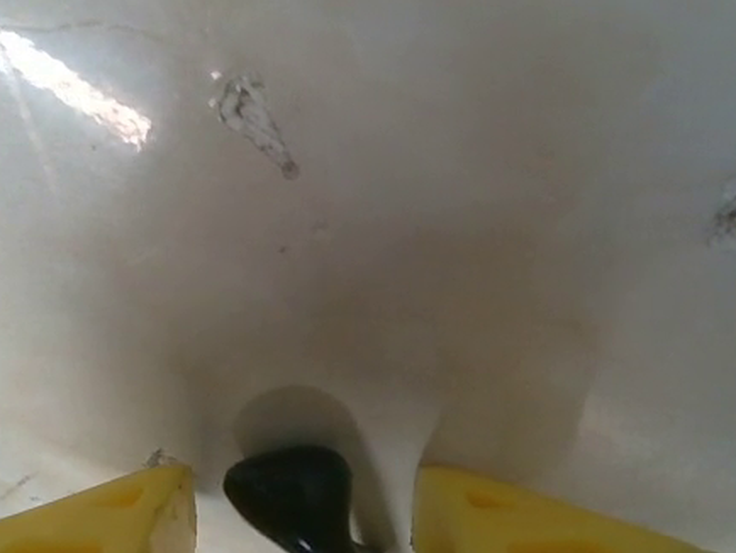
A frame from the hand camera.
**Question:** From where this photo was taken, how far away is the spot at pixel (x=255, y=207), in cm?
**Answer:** 7.1 cm

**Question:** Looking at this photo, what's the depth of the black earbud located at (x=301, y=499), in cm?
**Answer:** 8.3 cm

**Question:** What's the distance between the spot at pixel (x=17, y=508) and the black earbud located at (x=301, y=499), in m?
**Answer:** 0.050 m

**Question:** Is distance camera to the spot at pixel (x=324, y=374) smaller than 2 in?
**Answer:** no

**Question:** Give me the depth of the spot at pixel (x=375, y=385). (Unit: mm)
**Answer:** 84 mm

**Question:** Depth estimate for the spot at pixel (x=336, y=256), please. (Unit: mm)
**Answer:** 74 mm

